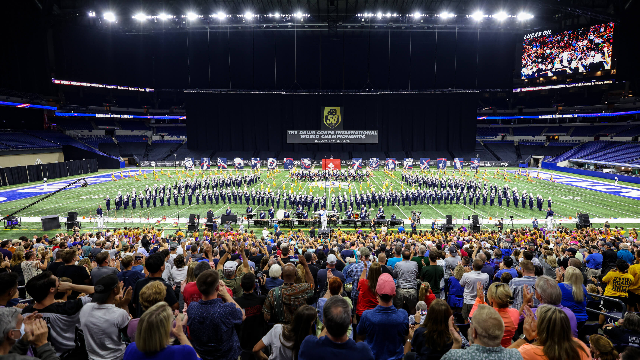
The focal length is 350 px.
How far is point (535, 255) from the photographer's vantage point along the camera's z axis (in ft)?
25.7

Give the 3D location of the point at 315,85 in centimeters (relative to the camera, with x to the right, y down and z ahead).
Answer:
(-71, -1392, 5119)

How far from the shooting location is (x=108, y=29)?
48125 millimetres

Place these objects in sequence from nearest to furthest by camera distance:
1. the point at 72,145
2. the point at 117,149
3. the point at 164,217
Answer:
the point at 164,217, the point at 72,145, the point at 117,149

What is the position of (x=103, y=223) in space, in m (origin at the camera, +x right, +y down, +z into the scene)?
(-11.25, 2.27, 17.95)

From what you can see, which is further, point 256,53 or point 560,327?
point 256,53

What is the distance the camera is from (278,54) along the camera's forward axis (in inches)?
1962

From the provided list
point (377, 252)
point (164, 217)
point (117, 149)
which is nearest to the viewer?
point (377, 252)

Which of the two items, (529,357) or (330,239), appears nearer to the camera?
(529,357)

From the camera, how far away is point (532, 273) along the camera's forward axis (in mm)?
4414

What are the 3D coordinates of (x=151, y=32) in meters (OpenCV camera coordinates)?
(-23.49, -20.47, 48.12)

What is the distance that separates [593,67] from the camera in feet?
153

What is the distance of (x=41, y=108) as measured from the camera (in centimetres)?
4200

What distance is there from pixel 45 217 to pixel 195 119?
37267 mm

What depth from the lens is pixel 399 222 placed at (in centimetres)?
1741

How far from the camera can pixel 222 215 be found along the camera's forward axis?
17922 mm

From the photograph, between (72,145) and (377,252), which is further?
(72,145)

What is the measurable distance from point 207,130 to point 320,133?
1717cm

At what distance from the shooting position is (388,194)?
2306 cm

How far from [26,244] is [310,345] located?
9.00 meters

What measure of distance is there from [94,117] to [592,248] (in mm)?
64304

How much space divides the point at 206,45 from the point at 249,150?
52.7 feet

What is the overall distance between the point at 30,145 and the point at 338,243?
42728 millimetres
